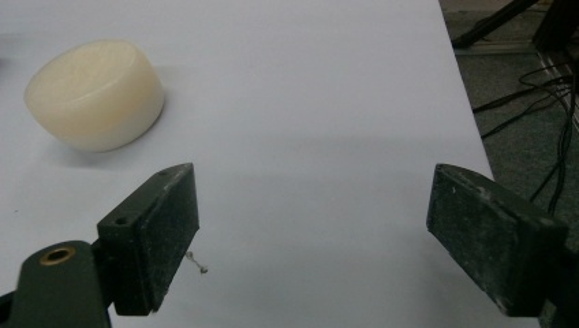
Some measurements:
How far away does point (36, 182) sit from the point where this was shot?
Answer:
approximately 16.3 cm
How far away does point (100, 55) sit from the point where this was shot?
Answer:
approximately 16.4 cm
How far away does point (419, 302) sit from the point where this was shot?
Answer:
approximately 9.9 cm
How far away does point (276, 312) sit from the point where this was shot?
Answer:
approximately 10.4 cm
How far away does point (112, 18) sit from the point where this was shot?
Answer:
approximately 27.7 cm
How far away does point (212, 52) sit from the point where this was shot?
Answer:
approximately 21.0 cm
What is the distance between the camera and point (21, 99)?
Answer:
approximately 21.8 cm
